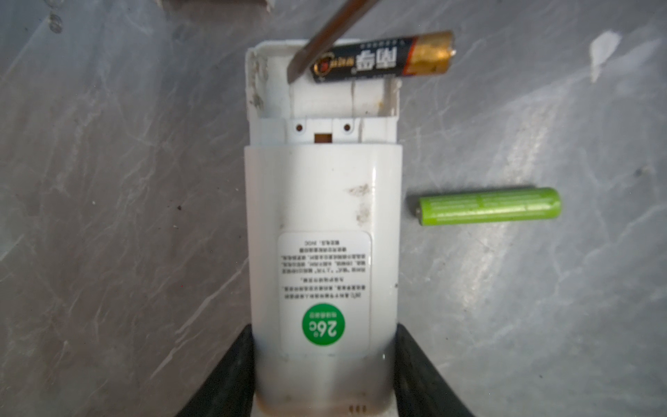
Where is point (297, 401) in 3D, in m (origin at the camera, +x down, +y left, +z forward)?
(0.065, 0.010, 0.082)

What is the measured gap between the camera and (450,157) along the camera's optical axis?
0.09 metres

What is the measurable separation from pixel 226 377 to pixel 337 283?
4.0 centimetres

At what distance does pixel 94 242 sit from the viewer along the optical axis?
0.438 ft

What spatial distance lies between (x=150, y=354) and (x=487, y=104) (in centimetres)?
20.8

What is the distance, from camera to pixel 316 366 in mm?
82

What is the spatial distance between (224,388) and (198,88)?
0.11 meters

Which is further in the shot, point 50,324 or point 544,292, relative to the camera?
point 50,324

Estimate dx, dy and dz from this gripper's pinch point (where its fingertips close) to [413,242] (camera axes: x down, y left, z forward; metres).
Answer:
(-0.036, -0.037, 0.003)

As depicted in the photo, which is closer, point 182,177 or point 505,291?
point 505,291

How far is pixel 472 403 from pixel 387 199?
9.9 centimetres

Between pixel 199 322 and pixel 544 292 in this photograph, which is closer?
pixel 544 292

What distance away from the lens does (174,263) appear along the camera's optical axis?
124 mm

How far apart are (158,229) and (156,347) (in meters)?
0.07

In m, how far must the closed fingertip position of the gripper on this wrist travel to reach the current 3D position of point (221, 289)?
0.06

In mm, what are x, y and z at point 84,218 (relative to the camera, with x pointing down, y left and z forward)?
(7, 136, 132)

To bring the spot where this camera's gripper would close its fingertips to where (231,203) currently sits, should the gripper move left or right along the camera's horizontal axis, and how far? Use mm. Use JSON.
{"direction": "left", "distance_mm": 44}

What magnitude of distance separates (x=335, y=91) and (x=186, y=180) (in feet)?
0.27

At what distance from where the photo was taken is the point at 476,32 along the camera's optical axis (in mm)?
80

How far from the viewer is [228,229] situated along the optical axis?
4.47 inches

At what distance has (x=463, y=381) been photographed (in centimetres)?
10.3

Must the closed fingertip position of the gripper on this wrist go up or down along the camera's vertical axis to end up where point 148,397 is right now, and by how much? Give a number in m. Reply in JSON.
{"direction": "down", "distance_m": 0.062}

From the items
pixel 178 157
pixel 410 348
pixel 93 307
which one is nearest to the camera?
pixel 410 348

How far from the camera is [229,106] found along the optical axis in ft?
0.34

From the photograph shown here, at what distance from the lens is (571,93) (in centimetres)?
7.8

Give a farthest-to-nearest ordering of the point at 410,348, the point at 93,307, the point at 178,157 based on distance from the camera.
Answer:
the point at 93,307, the point at 178,157, the point at 410,348

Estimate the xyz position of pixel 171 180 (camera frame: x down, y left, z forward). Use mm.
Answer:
(-11, 76, 116)
